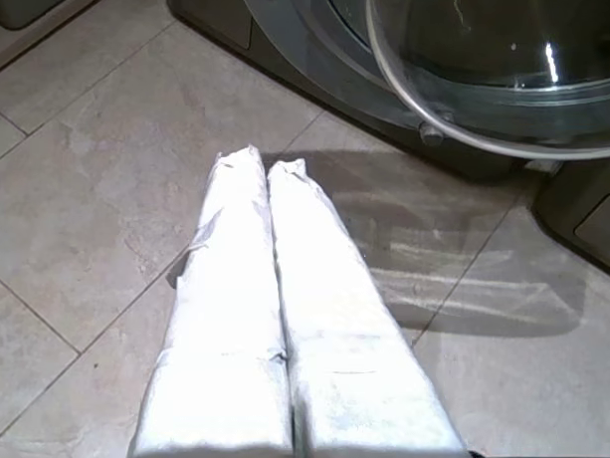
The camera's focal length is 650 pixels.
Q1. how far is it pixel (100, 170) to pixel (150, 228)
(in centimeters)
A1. Measured point to point, pixel (100, 170) and pixel (150, 228) are 14.0 cm apart.

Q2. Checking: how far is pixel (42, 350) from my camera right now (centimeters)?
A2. The distance between the lens and pixel (42, 350) is 85.8 cm.

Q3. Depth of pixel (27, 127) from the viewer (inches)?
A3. Relative to the camera, pixel (27, 127) sits at a depth of 41.1 in.

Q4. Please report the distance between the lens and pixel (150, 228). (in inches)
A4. From where the picture was taken, pixel (150, 228) is about 38.5 in away.

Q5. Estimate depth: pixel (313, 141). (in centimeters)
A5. The z-distance from the camera to pixel (313, 141) is 110.6 cm.

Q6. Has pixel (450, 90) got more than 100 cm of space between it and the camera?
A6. no

